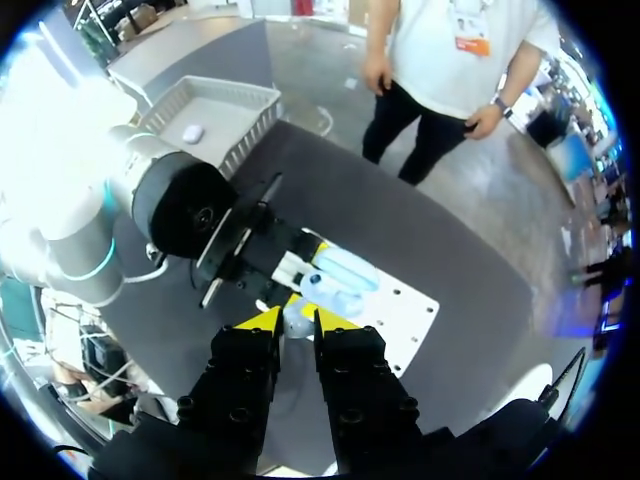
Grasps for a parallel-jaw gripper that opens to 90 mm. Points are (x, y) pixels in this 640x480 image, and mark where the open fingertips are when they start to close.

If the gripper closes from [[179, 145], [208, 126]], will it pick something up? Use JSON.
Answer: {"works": true}

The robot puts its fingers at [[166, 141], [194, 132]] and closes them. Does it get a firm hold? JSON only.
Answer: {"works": false, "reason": "finger_hits_object"}

